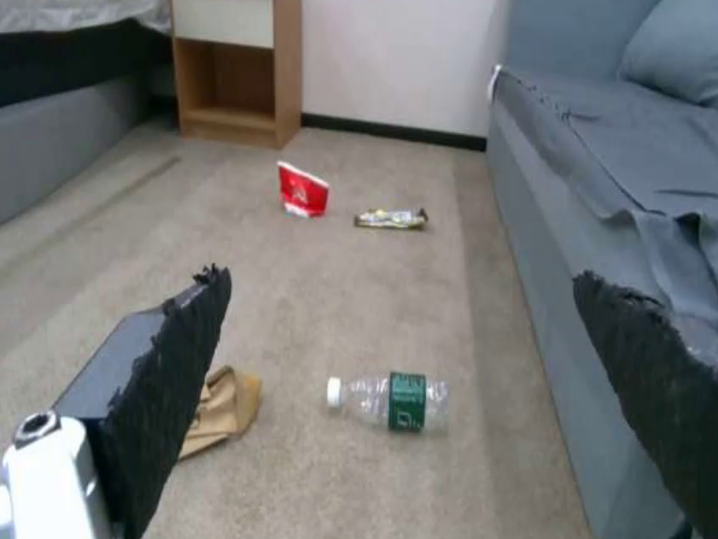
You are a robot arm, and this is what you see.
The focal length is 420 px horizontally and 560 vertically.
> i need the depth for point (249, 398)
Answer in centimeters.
58.8
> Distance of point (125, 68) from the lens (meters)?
1.413
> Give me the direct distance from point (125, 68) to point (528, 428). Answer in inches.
58.1
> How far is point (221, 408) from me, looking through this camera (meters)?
0.562
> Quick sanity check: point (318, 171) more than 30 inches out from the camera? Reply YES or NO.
YES
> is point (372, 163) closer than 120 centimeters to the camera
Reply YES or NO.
NO
